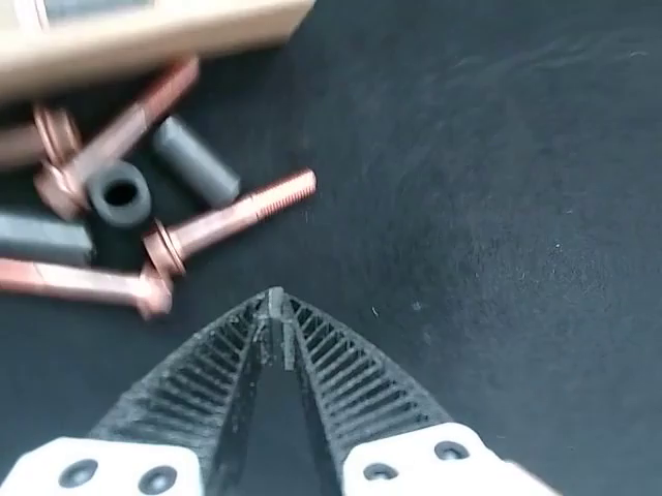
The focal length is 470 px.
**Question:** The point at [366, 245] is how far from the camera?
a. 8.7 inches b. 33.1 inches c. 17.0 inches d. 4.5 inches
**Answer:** a.

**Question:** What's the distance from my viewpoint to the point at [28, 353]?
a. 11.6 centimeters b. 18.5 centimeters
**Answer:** b.

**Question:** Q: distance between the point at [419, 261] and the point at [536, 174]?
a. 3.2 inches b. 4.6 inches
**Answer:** a.

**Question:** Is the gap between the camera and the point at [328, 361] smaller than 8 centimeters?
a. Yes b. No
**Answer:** b.

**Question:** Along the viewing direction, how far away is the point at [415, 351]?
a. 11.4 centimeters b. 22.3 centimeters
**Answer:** b.

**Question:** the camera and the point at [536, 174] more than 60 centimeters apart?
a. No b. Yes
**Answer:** a.

